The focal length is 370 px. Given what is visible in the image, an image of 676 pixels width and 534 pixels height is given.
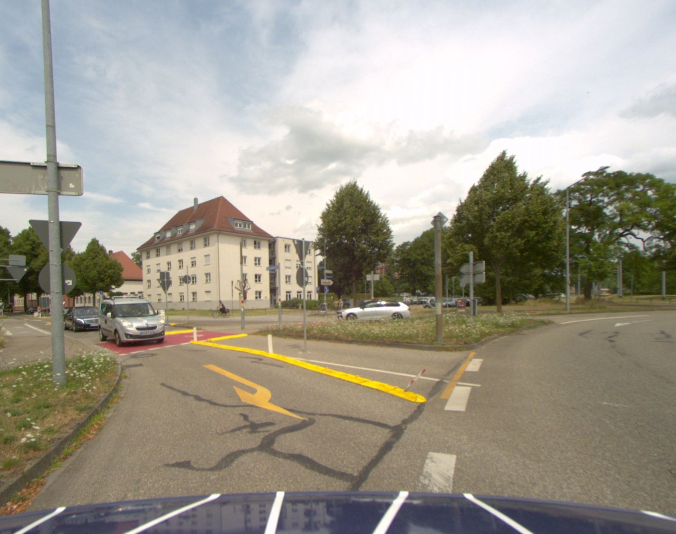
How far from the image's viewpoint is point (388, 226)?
3290cm

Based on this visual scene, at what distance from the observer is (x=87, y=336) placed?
17636 millimetres

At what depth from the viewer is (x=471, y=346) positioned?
1187cm

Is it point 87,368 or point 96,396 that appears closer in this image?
point 96,396

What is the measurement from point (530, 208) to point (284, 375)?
2445cm

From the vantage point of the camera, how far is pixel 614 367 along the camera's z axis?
9.05m

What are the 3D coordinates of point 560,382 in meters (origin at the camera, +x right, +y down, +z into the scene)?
(4.14, 2.25, 7.54)

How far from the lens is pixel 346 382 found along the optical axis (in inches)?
297

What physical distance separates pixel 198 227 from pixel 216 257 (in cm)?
707

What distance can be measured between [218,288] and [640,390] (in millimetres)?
49882

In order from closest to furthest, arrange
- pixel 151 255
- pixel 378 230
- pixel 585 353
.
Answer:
pixel 585 353 < pixel 378 230 < pixel 151 255

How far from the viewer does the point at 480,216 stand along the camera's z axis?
29.1 m

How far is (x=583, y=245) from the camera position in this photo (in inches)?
1718

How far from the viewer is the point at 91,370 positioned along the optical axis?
6939 millimetres

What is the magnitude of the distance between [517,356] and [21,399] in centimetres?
1189

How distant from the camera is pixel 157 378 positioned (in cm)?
766

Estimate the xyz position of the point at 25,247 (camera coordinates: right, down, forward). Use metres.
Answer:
(-59.64, -4.04, 61.66)

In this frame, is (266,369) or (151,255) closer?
(266,369)

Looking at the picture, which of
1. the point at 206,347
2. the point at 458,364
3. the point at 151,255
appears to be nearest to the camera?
the point at 458,364

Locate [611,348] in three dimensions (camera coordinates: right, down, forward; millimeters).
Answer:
(8053, 2553, 12291)

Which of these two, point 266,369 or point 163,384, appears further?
point 266,369

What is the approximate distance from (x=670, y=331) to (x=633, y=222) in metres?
25.6

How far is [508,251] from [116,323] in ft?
82.4
